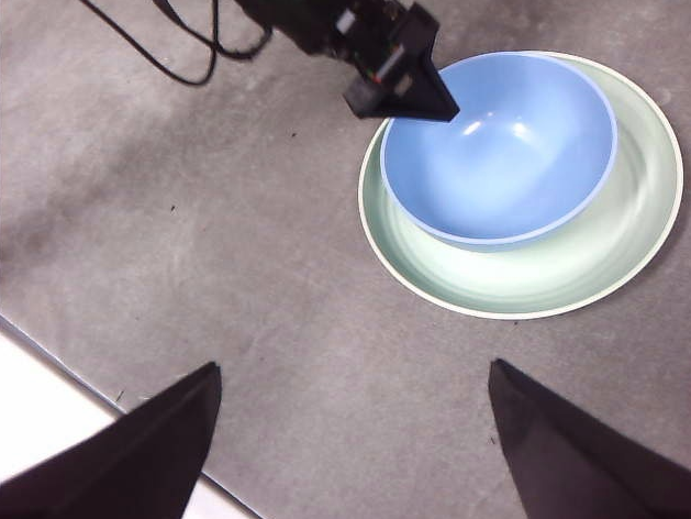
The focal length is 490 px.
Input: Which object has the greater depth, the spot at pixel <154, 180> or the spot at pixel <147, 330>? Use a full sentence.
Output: Of the two, the spot at pixel <154, 180> and the spot at pixel <147, 330>, the farther is the spot at pixel <154, 180>.
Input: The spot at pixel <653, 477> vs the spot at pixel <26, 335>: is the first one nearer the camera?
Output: yes
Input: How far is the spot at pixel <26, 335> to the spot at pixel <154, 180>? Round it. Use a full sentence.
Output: The Euclidean distance from the spot at pixel <26, 335> to the spot at pixel <154, 180> measures 7 inches.
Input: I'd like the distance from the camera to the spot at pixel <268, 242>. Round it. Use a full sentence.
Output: The z-distance from the camera to the spot at pixel <268, 242> is 15 inches.
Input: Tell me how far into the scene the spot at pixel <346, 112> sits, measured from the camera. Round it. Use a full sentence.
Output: The estimated depth of the spot at pixel <346, 112> from the camera is 16 inches.
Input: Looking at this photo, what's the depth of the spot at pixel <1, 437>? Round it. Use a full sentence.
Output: The spot at pixel <1, 437> is at a depth of 15 inches.
